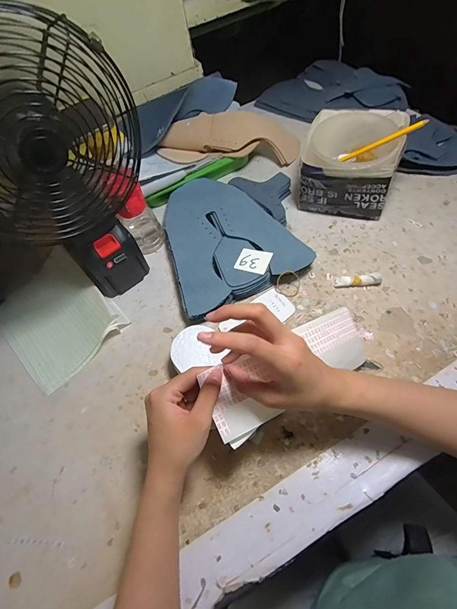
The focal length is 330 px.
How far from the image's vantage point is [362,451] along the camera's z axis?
36.3cm

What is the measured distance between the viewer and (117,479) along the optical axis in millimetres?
381

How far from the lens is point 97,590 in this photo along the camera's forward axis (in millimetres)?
333

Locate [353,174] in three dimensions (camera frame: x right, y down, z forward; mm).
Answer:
(172, -179, 456)

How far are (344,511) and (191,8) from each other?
976 millimetres

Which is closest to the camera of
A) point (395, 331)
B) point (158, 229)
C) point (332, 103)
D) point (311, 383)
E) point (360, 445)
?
point (311, 383)

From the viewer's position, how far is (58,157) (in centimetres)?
32.8

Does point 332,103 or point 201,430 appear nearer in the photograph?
point 201,430

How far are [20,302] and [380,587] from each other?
588 millimetres

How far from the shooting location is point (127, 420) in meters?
0.412

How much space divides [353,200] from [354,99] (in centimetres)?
29.5

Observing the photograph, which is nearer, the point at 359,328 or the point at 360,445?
the point at 360,445

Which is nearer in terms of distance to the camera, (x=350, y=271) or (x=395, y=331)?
(x=395, y=331)

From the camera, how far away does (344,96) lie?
26.00 inches

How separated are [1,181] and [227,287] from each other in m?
0.277

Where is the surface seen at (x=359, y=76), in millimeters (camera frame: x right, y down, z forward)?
(265, -460, 669)

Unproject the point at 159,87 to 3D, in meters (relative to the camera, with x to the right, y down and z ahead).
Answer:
(-0.130, -0.411, 0.629)

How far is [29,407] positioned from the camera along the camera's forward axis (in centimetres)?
43.9

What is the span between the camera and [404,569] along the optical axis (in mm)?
307

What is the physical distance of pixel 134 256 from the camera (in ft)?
1.590

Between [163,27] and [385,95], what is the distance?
1.385 feet

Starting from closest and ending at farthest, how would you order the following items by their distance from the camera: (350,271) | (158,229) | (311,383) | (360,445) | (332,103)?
(311,383) < (360,445) < (350,271) < (158,229) < (332,103)

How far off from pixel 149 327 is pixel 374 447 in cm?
32.3
